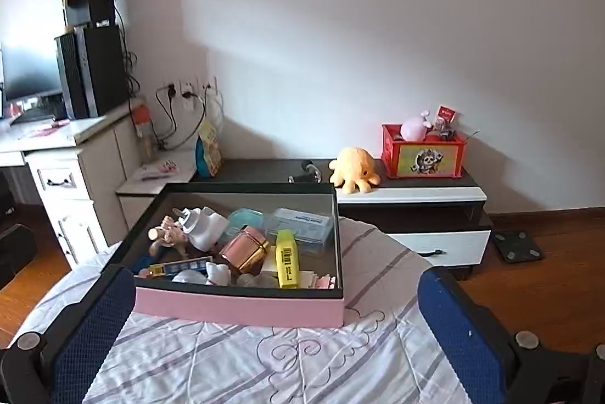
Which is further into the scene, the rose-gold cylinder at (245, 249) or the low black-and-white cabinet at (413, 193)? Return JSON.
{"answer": "low black-and-white cabinet"}
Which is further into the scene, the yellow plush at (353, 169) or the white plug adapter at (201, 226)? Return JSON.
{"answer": "yellow plush"}
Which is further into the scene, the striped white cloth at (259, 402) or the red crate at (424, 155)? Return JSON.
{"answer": "red crate"}
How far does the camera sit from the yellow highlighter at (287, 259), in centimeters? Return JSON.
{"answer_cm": 38.7}
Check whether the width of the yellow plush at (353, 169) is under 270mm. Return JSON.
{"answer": true}
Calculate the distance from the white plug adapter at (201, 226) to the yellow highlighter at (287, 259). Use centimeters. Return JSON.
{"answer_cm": 12.1}
